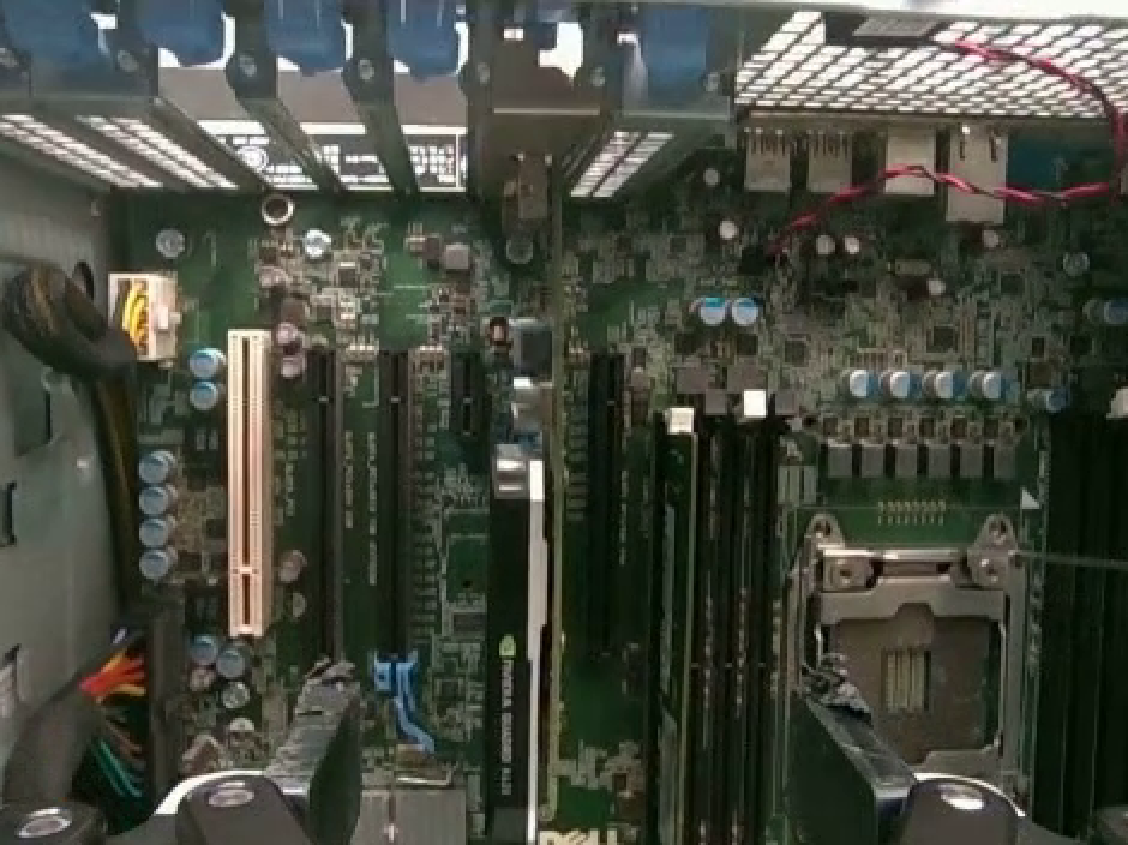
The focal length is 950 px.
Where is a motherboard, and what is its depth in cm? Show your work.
Pixel: (589, 471)
Edges: (142, 538), (1025, 555)
Apparent size = sqrt((1025 - 142)^2 + (555 - 538)^2) = 883 px
Physical size ≈ 26.3 cm
Distance = focal length * physical size / apparent size = 950 * 26.3 / 883 = 28.3 cm
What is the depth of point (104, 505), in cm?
26.7
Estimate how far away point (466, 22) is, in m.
0.16
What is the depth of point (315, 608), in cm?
27.8
